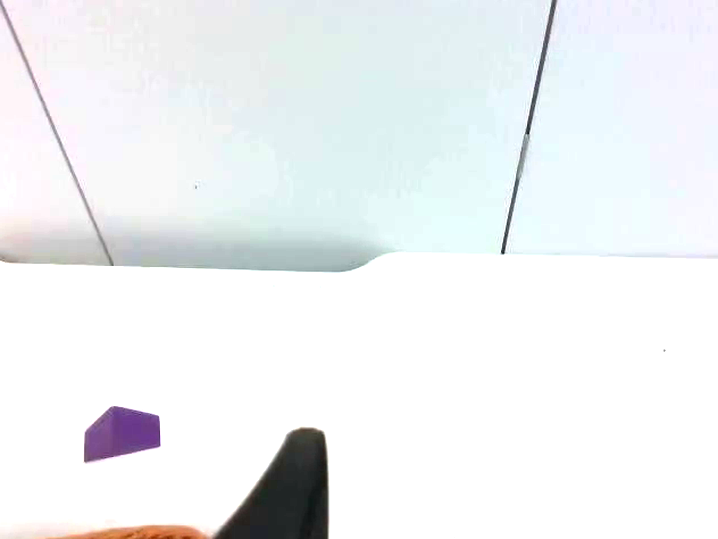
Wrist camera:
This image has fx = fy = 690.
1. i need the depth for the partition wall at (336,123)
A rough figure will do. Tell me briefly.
Looks like 583 millimeters.
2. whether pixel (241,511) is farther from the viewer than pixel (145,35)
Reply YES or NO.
NO
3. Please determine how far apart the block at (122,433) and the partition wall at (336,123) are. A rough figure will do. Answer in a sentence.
I get 304 millimeters.
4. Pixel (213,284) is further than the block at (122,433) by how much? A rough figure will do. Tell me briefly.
134 millimeters behind.
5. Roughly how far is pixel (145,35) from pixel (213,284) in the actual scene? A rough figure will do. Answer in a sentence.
They're about 239 millimeters apart.
